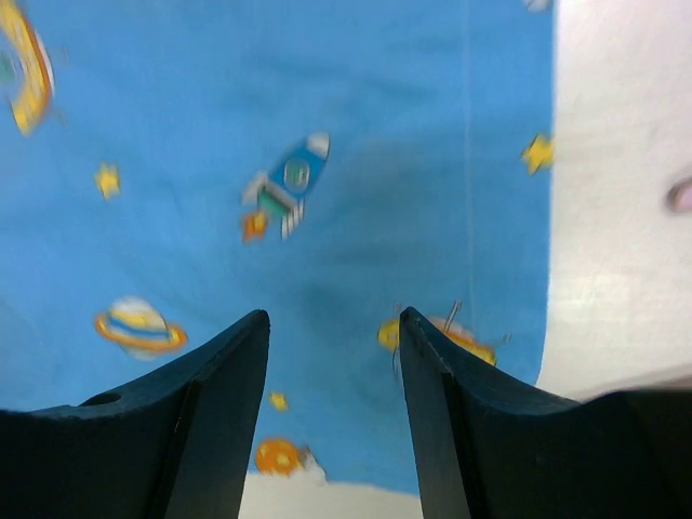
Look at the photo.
Question: Is it more than 400 mm from the camera to pixel (63,220)? (yes/no)
Answer: No.

Question: Which has the lower depth value, pixel (37,264) or pixel (229,202)? Tell me briefly.
Answer: Looks like pixel (229,202).

Question: Pixel (600,220) vs pixel (357,282): is the first one nearer the camera? (yes/no)
Answer: Yes.

